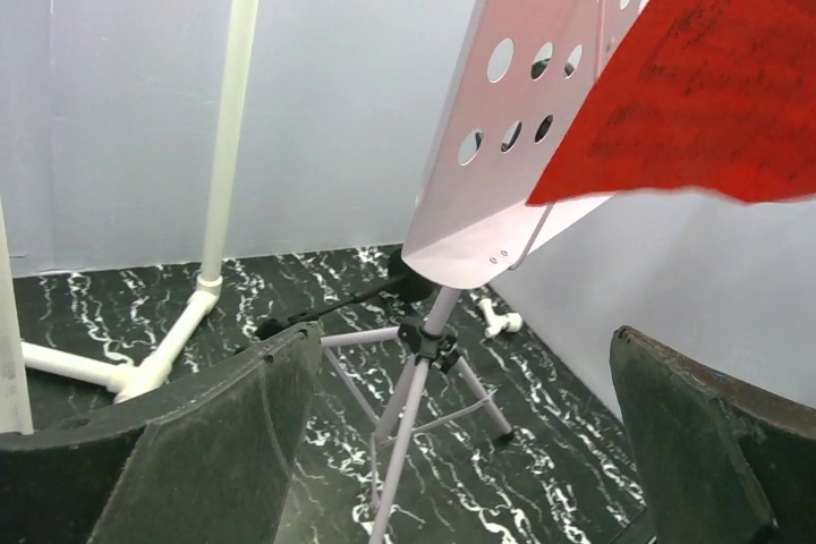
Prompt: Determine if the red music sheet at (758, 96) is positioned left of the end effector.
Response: nope

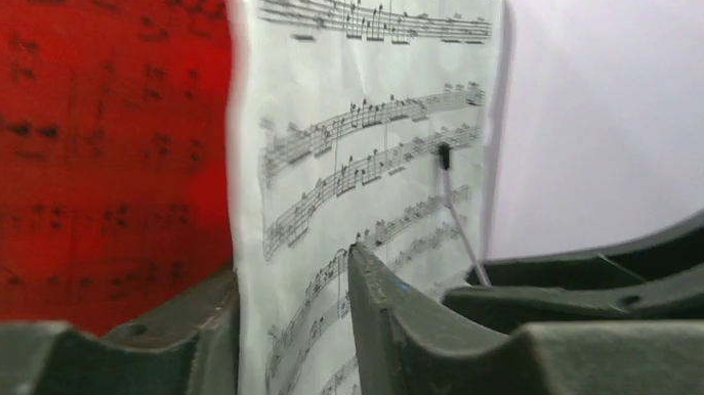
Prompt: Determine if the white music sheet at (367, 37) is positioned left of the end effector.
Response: nope

